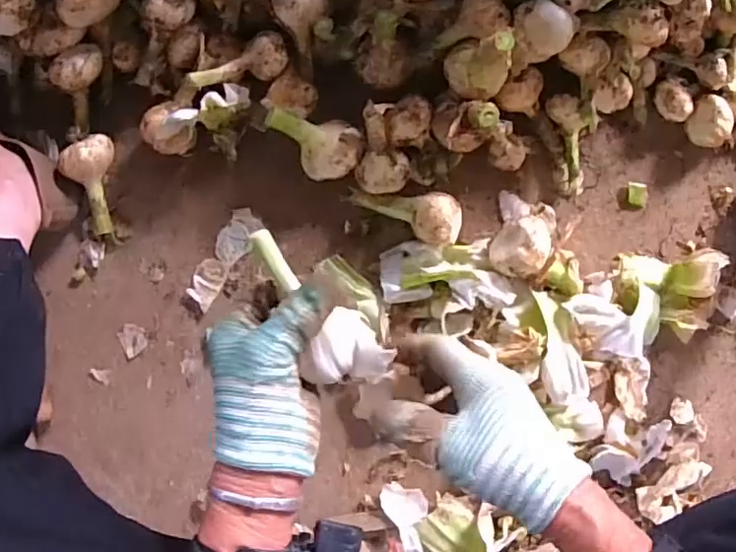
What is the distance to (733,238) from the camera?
581 millimetres

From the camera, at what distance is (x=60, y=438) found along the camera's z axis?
24.06 inches

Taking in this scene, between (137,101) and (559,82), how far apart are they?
44.6cm

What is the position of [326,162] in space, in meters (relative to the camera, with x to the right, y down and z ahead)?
(-0.039, -0.105, 0.554)

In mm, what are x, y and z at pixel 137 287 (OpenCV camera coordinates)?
(-245, 7, 610)

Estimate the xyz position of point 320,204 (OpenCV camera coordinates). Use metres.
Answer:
(-0.048, -0.071, 0.596)

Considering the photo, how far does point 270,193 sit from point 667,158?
16.42 inches

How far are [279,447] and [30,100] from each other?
526 millimetres

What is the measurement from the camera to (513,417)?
0.998 feet

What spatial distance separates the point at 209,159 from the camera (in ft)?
1.99

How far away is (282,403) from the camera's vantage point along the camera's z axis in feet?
1.04

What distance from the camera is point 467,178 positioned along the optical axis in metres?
0.59

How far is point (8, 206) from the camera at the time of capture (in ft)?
1.66

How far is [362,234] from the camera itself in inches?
23.52

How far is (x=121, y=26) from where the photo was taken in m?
0.56
